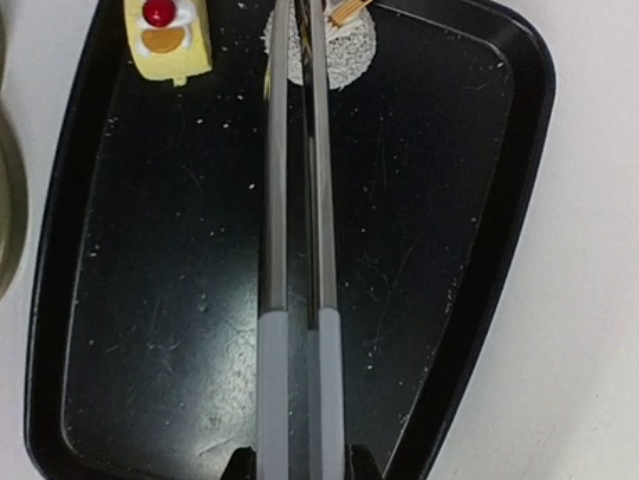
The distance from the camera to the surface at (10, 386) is ten inches.
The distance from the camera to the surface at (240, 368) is ten inches.
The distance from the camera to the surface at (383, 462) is eleven inches.
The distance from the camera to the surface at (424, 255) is ten inches.
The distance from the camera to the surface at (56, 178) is eight inches.
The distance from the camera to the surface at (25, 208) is nine inches.
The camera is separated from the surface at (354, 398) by eleven inches.
